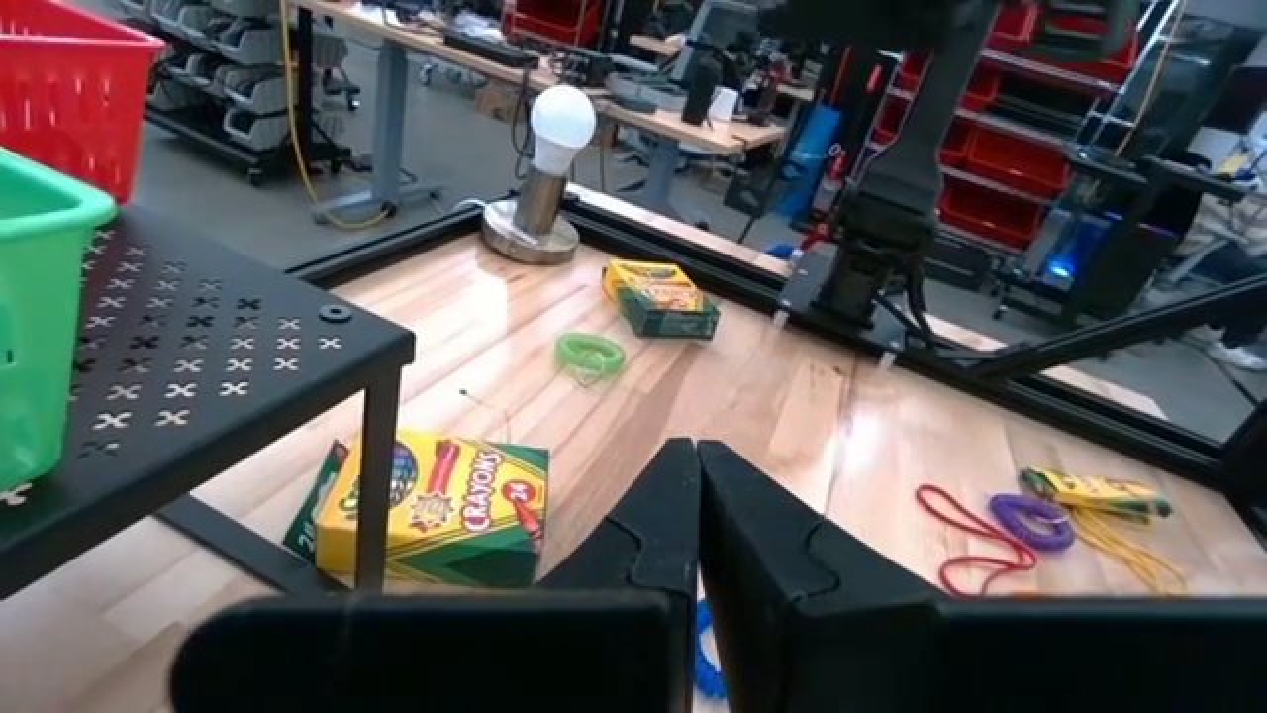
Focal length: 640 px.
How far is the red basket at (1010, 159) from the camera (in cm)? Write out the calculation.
True size: about 56.2 cm
Edges: (970, 146), (1067, 179)
Apparent size = sqrt((1067 - 970)^2 + (179 - 146)^2) = 102 px
Depth = focal length * true size / apparent size = 640 * 56.2 / 102 = 352.6 cm
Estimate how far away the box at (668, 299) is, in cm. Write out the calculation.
True size: about 9.1 cm
Edges: (609, 296), (712, 302)
Apparent size = sqrt((712 - 609)^2 + (302 - 296)^2) = 103 px
Depth = focal length * true size / apparent size = 640 * 9.1 / 103 = 56.5 cm
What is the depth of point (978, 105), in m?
3.711
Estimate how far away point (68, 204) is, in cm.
10.7
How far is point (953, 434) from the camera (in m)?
0.526
